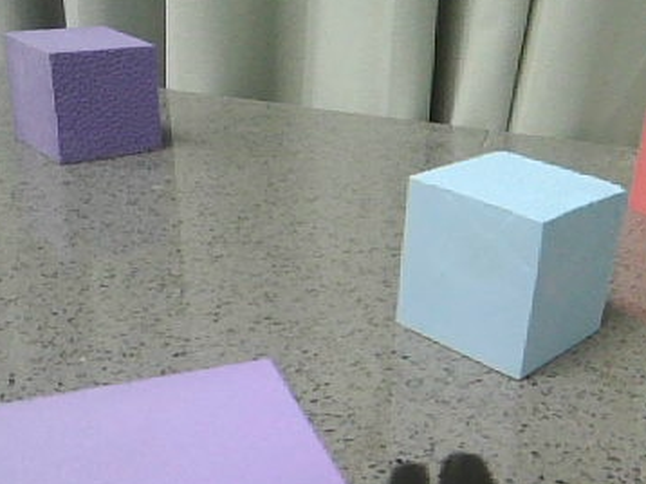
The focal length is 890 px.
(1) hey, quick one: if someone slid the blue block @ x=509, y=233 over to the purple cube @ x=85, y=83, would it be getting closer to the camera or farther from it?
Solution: Farther
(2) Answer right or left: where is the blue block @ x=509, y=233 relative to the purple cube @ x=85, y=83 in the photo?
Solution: Right
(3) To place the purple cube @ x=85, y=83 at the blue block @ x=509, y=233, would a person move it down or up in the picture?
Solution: Down
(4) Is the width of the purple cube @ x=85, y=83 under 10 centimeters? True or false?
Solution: True
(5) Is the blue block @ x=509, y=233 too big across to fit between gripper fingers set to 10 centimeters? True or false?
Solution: False
